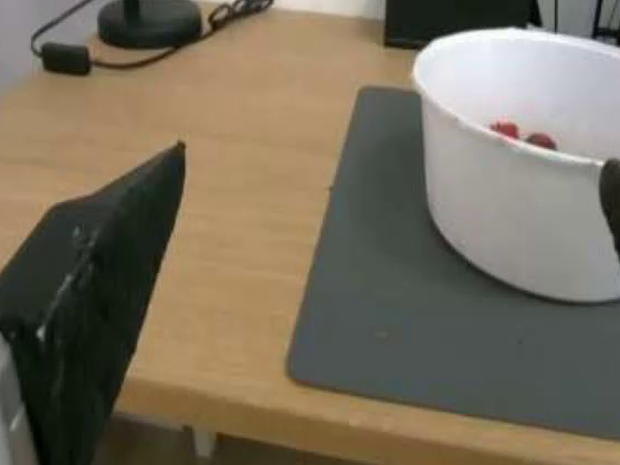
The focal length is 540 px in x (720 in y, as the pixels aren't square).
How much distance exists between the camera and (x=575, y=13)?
2.694 m

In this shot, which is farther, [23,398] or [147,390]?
[147,390]

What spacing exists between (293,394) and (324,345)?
0.115 ft

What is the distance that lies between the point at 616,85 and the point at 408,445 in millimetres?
323

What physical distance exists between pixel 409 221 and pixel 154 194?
0.364 meters

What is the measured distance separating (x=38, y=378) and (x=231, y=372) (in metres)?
0.284

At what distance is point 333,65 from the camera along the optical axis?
71.9 centimetres

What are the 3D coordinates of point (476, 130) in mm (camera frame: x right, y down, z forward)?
(111, -51, 346)

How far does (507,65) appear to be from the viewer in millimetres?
500

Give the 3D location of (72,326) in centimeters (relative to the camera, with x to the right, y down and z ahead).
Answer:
(-3.6, 1.1, 8.5)

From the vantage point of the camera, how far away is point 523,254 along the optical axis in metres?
0.367

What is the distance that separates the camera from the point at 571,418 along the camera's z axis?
1.034 feet

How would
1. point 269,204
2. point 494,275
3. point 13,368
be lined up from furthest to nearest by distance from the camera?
point 269,204
point 494,275
point 13,368

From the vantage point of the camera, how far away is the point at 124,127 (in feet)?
1.916

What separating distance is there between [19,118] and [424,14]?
51.6 centimetres

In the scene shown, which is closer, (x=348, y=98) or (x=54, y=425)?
(x=54, y=425)

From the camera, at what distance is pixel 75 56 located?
0.671m

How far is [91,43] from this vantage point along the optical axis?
764mm

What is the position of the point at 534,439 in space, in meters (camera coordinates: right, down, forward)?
(0.131, 0.090, 0.312)

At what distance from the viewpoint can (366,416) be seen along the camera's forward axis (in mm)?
333

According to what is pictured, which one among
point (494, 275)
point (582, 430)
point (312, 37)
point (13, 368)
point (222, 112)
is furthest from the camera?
point (312, 37)

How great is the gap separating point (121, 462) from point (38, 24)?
0.742 meters

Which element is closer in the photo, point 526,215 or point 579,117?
point 526,215
